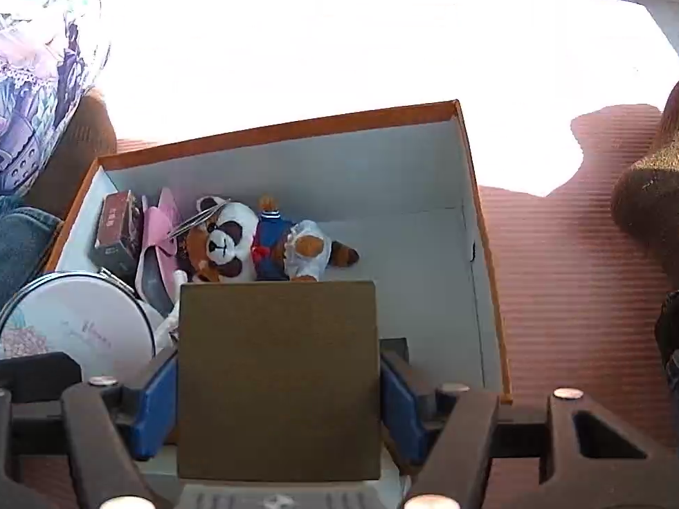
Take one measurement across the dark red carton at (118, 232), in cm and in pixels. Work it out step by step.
Physical span ~ 3.7 cm
Opposite edges: (96, 228), (141, 238)
Span in pixels = sqrt((141 - 96)**2 + (238 - 228)**2) = 46 px
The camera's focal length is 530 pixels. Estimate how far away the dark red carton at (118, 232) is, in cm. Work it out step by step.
Distance from the camera = focal length * physical span / span in pixels = 530 * 3.7 / 46 = 42.6 cm
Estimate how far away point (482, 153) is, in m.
0.459
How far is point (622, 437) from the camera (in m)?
0.072
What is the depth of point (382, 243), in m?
0.427
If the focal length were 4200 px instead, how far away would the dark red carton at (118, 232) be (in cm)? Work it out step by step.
Distance from the camera = focal length * physical span / span in pixels = 4200 * 3.7 / 46 = 337.8 cm
